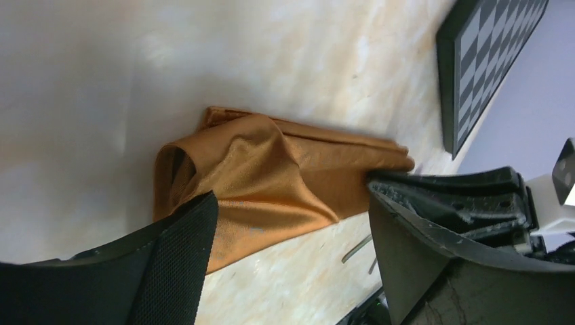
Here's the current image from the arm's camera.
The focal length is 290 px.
I want to know how far the cloth near [282, 168] is from the camera. In millimeters, please. Number only. -> 169
How far are you from the black-and-grey checkered board near [489, 40]? Measure from the fingertips. In millimeters, please. Number only. -> 341
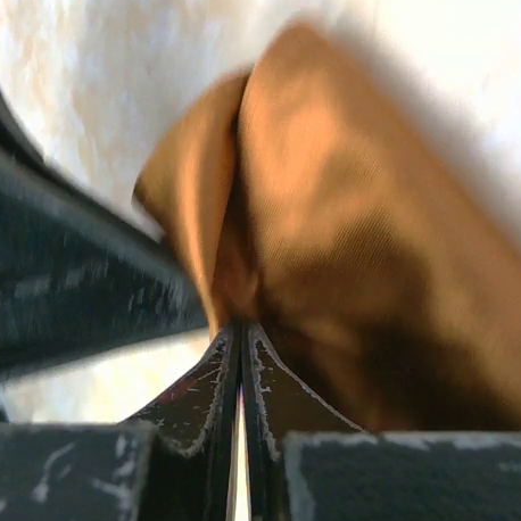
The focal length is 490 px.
I want to know how far the cloth near [330, 236] is from the camera. In millimeters, please. Number only. -> 124
